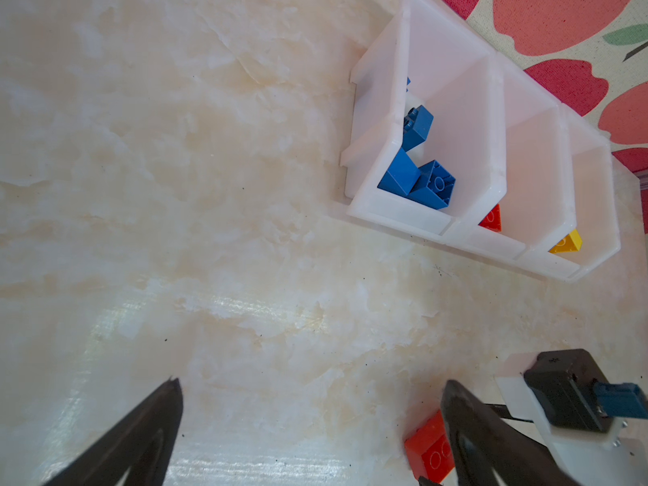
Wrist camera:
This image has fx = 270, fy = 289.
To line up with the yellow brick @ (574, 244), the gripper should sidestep right.
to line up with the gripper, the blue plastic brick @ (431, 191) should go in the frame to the left.
